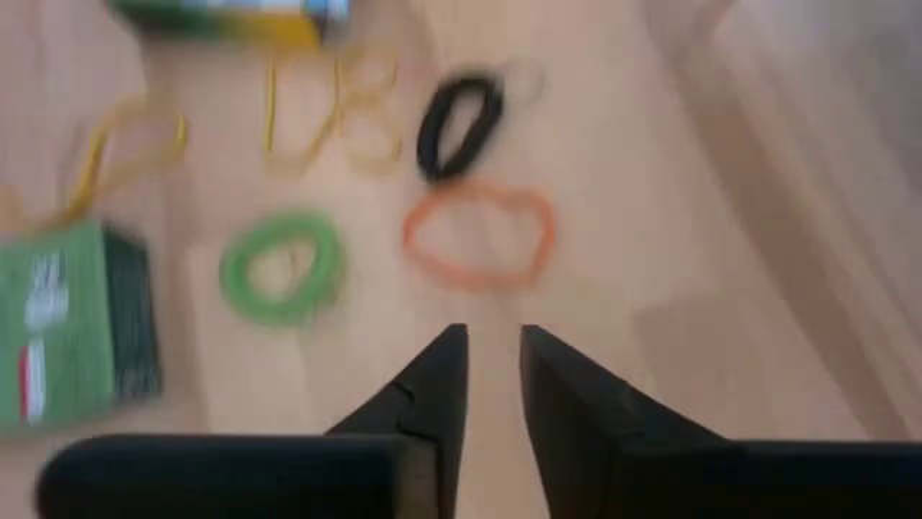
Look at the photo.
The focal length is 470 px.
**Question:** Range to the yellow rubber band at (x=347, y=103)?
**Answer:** 226 mm

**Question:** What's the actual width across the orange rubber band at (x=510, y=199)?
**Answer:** 68 mm

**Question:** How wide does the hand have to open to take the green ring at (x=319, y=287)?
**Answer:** 52 mm

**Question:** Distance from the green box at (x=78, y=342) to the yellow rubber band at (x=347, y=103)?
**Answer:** 148 mm

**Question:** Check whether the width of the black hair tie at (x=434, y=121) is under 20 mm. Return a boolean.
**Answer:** False

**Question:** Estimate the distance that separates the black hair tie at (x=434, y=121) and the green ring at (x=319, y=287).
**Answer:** 92 mm

